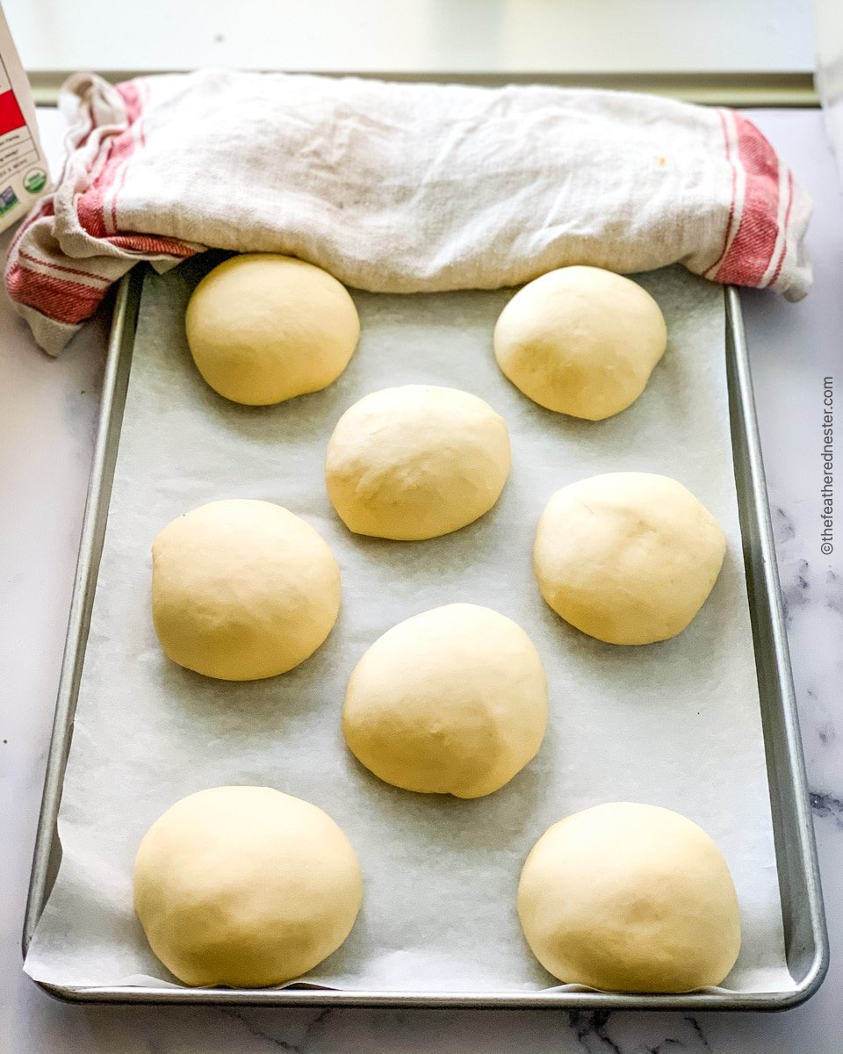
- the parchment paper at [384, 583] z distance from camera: 73.6 cm
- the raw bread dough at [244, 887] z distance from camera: 63.7 cm
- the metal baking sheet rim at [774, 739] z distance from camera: 69.3 cm
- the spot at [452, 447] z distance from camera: 73.6 cm
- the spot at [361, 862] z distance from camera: 66.6 cm
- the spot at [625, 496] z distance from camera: 72.6 cm
